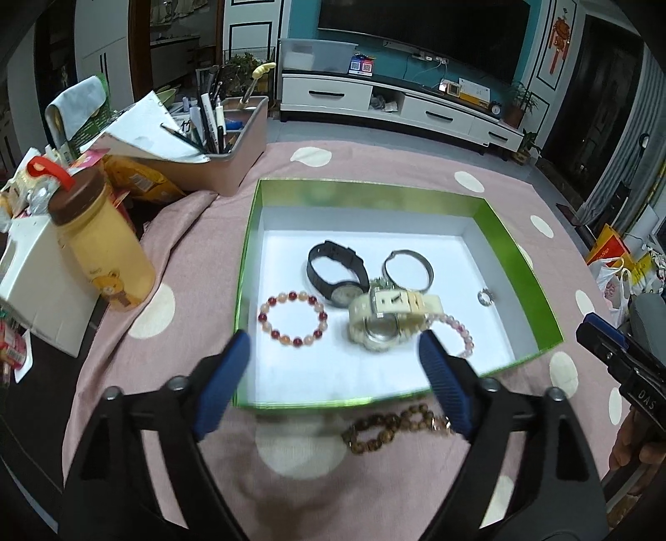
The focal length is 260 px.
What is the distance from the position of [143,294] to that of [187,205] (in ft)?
0.411

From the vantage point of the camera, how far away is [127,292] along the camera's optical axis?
19.0cm

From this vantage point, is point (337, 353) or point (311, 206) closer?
point (337, 353)

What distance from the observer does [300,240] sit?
0.287m

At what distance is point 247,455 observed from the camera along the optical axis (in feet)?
0.485

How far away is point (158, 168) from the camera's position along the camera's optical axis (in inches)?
10.07

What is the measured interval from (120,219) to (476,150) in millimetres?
2349

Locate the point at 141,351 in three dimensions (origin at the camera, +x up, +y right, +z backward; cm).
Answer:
(-8.3, -18.0, -18.1)

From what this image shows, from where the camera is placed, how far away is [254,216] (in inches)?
8.32

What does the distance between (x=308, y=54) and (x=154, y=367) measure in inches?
69.81

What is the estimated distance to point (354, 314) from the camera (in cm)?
19.5

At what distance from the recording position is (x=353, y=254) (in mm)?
259

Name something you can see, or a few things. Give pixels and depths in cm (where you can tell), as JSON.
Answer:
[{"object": "pink bead bracelet", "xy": [460, 333]}, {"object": "yellow bottle", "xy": [104, 250]}, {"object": "brown bead bracelet", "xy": [396, 427]}, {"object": "black watch", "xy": [333, 266], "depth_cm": 27.1}, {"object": "small ring", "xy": [485, 296]}, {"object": "silver bangle", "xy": [410, 269]}]

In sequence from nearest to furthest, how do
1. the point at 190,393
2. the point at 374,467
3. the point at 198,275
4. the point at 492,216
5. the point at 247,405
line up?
the point at 190,393 → the point at 247,405 → the point at 374,467 → the point at 198,275 → the point at 492,216

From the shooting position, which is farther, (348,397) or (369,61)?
(369,61)

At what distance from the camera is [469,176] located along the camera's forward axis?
474 mm

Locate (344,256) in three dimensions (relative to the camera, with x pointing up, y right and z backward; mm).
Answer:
(7, 12, -266)

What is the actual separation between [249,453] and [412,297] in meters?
0.178
